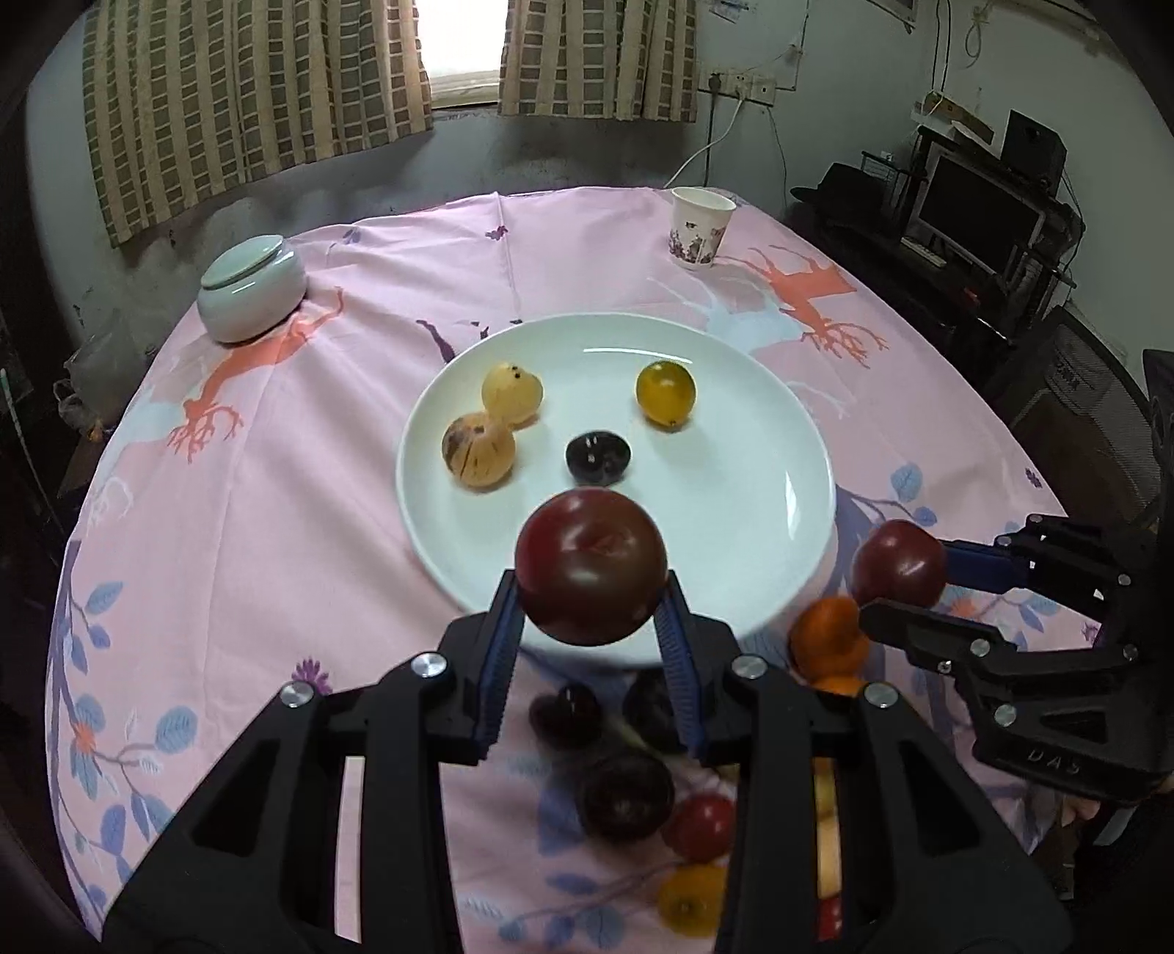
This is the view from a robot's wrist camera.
### If the camera may only move in a straight line, which of the paper cup or the yellow tomato at x=666, y=393 is the longer trip to bump?
the paper cup

### Where would the lidded celadon jar land, top or bottom, once the image is given a quarter-turn counterclockwise?
bottom

### Starting a slow upward pan at the bottom of the picture, which would a viewer see before the other: the dark red plum or the yellow tomato at x=666, y=393?
the dark red plum

### Which way would you flick the lidded celadon jar, right or left from the camera's view, to shrink its gap to the red tomato at x=701, y=826?
right

### Under the convention that brightness falls off with distance from the lens in a depth image, which object shows up more brightly, the paper cup or the yellow tomato at x=666, y=393?
the yellow tomato

